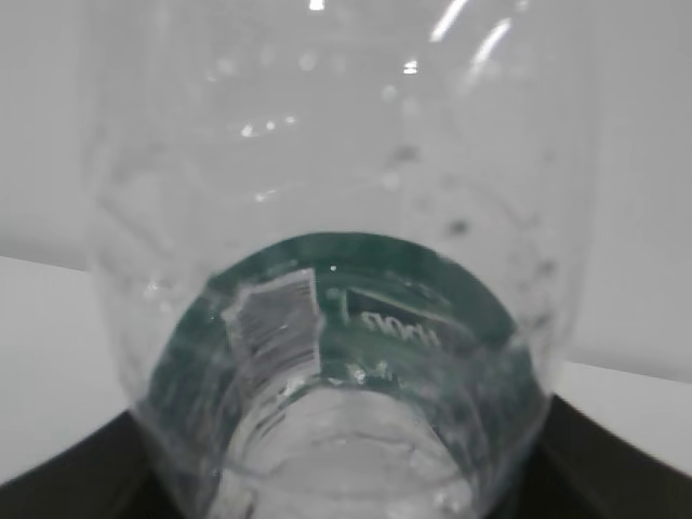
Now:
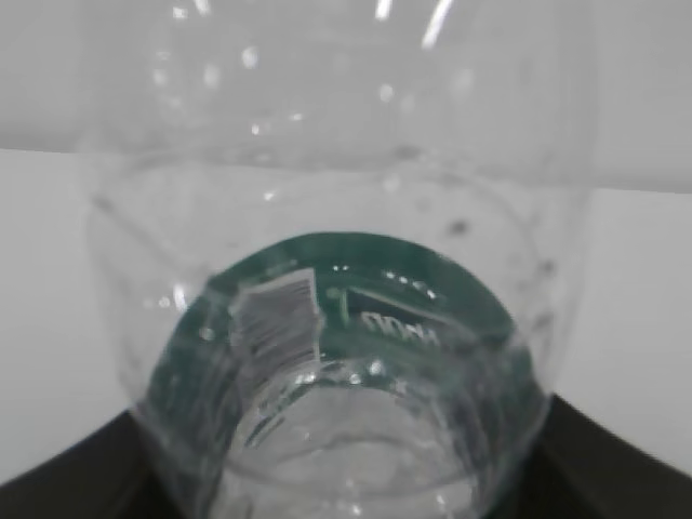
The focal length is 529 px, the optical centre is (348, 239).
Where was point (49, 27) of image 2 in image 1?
[79, 161]
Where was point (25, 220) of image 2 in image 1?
[32, 343]
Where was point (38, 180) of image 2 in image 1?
[47, 299]
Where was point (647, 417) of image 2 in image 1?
out of view
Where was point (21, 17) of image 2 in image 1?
[55, 150]
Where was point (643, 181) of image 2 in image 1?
[596, 348]
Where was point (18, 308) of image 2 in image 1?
[21, 442]
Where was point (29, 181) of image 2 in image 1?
[38, 299]
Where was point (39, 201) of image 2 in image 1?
[46, 323]
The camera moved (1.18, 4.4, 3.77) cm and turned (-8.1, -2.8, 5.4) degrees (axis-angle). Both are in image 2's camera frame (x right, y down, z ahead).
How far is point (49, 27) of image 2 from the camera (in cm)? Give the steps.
Match in image 1: (79, 161)
Lens distortion: small
With the camera's turn undone = (79, 161) rotated by (8.1, 2.8, -5.4) degrees = (94, 110)
Disparity in y = 110 - 27 = 83 px
Pixels from centre = 110 - 239 = -129 px
Depth = (focal length · move down - pixels from centre · move ahead) / disparity = (529 · 4.4 - (-129) · 3.77) / 83 = (2327.6 - (-486.33)) / 83 = 2813.93 / 83 = 33.9 cm
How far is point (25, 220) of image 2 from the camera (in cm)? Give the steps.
Match in image 1: (32, 343)
Lens distortion: small
With the camera's turn undone = (32, 343) rotated by (8.1, 2.8, -5.4) degrees = (79, 292)
Disparity in y = 292 - 220 = 72 px
Pixels from centre = 292 - 239 = 53 px
Depth = (focal length · move down - pixels from centre · move ahead) / disparity = (529 · 4.4 - 53 · 3.77) / 72 = (2327.6 - 199.81) / 72 = 2127.79 / 72 = 29.6 cm
